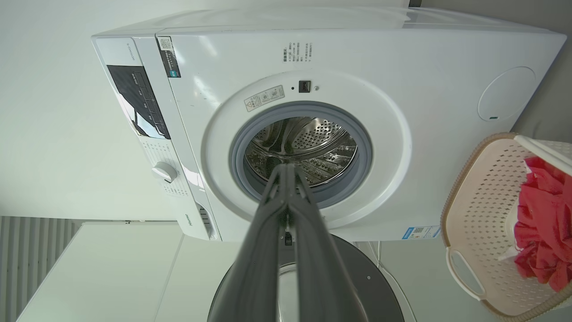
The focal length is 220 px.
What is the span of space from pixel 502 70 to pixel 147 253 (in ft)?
6.53

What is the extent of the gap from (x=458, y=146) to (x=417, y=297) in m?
0.74

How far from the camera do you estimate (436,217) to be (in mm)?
641

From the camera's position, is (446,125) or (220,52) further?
(446,125)

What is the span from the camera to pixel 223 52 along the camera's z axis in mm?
358

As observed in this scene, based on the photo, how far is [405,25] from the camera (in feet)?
1.18

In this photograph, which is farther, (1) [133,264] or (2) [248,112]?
(1) [133,264]

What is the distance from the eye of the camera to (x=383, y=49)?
35.9 cm

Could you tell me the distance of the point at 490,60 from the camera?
370mm

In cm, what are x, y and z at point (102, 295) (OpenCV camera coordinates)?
(-112.8, 84.5, 132.2)

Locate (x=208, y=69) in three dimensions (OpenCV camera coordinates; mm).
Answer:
(-129, -154, 376)

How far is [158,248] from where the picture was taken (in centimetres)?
158.7

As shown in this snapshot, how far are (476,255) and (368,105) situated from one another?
0.41 m

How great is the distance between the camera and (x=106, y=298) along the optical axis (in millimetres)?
1308

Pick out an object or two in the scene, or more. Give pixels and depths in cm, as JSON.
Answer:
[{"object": "door", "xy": [366, 286], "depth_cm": 54.4}]

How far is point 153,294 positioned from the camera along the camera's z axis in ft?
4.37

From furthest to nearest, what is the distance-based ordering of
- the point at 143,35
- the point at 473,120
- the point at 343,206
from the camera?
the point at 343,206
the point at 473,120
the point at 143,35

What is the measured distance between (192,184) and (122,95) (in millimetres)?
245
